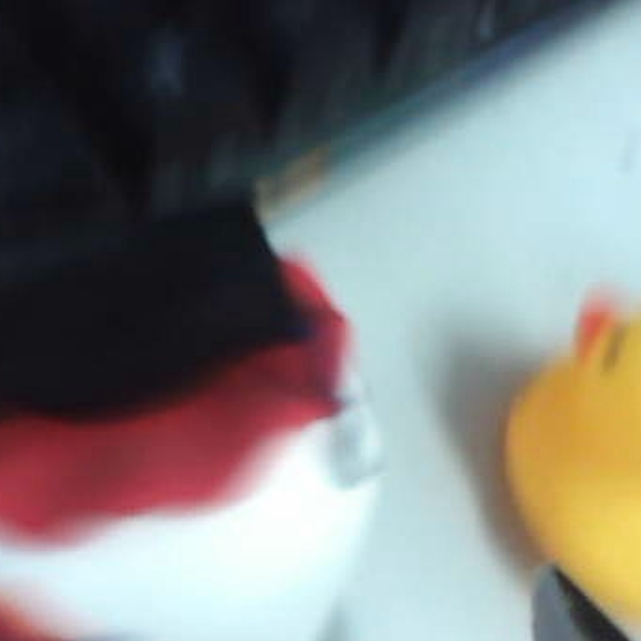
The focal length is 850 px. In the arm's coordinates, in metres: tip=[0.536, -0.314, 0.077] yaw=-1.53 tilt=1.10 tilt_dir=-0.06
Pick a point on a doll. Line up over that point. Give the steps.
Doll: pixel (142, 539)
Going straight down, the gripper lands at: (203, 579)
Error right in the image: about -0.008 m
Error up in the image: about 0.001 m
Image right, in the arm's axes = (cos(yaw), sin(yaw)) = (cos(-1.53), sin(-1.53)) = (0.041, -0.999)
Image up, in the arm's axes = (-sin(yaw), cos(yaw)) = (0.999, 0.041)
Move = error right * image right + error up * image up = -0.008 * (0.041, -0.999) + 0.001 * (0.999, 0.041) = (0.001, 0.008) m
Goal = tip + move = (0.536, -0.314) + (0.001, 0.008) = (0.537, -0.306) m
Distance to move = sqrt(0.001^2 + 0.008^2) = 0.008 m
Already lined up (within 0.02 m)? 0.008 < 0.02, so yes
